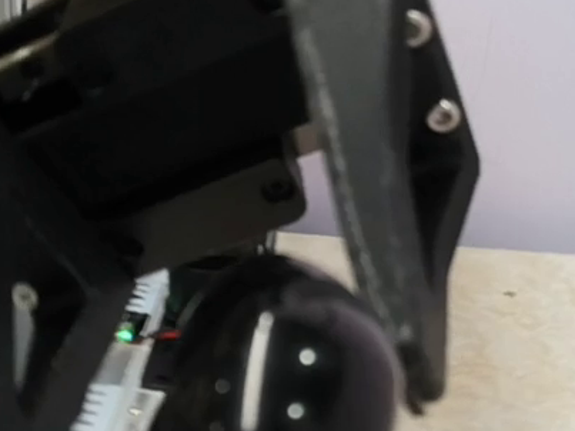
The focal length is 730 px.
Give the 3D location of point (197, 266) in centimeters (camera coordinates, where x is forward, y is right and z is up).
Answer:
(56.4, -7.0, -4.0)

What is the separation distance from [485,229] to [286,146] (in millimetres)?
679

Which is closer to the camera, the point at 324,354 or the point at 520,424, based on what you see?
the point at 324,354

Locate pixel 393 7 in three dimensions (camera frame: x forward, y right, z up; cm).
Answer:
(11.0, 1.7, 3.2)

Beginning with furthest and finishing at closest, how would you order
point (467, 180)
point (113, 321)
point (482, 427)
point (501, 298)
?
1. point (501, 298)
2. point (482, 427)
3. point (113, 321)
4. point (467, 180)

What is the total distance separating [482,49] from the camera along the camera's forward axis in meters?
0.710

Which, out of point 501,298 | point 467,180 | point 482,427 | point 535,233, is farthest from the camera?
point 535,233

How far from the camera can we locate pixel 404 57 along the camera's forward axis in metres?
0.112

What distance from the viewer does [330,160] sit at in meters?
0.102

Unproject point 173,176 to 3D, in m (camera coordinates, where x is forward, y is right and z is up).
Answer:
(0.164, -0.026, 0.009)

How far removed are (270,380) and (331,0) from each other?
0.061m

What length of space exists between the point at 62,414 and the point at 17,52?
7.9 centimetres

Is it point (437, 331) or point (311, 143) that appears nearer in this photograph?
point (437, 331)

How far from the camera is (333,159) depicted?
10.1 cm

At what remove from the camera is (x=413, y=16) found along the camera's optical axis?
0.122 metres

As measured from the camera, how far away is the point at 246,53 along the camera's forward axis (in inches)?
5.61

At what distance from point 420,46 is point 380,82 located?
1.30 inches

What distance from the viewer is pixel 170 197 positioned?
0.534 ft

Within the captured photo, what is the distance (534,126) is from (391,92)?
0.689 meters

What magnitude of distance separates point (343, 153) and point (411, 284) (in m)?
0.021

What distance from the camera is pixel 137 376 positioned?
53.0 cm

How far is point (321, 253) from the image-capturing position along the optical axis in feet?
2.370

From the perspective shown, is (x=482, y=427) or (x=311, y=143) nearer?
(x=311, y=143)
